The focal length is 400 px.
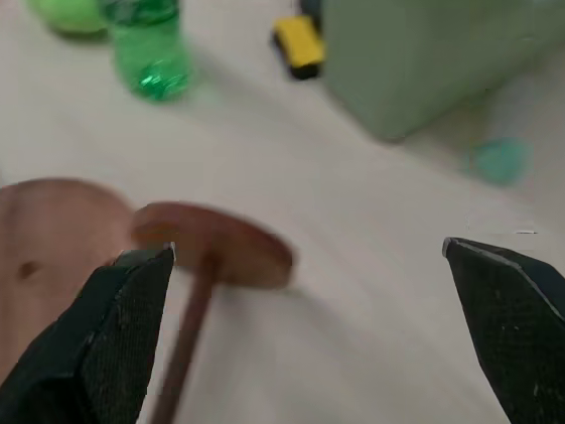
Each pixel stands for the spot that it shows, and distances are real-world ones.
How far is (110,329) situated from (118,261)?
0.023 m

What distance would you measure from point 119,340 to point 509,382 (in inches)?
2.86

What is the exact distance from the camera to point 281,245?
0.639ft

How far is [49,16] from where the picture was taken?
353 millimetres

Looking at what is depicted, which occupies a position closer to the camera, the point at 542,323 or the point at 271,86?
the point at 542,323

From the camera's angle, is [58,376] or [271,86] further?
[271,86]

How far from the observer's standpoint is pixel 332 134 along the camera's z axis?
350mm

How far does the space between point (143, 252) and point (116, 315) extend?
25 millimetres

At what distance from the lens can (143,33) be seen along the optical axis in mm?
293

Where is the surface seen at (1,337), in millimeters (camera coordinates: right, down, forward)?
(-154, 69, 211)

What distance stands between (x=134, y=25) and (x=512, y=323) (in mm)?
303

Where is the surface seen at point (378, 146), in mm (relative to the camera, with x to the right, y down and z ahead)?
(82, -56, 347)

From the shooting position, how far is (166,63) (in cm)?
32.7

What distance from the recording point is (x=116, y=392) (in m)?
0.065

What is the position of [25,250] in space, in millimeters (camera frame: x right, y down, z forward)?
(-160, 24, 241)

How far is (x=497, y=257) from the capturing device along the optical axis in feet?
0.271

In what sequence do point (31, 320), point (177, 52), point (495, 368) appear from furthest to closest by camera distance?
point (177, 52) → point (31, 320) → point (495, 368)

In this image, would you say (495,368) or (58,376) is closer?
(58,376)

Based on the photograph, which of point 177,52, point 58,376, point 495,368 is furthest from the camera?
point 177,52

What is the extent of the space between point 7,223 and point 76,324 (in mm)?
237

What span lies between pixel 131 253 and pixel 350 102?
0.291 m

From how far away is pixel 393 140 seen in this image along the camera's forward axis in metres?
0.354

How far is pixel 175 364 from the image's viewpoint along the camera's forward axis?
18.4cm
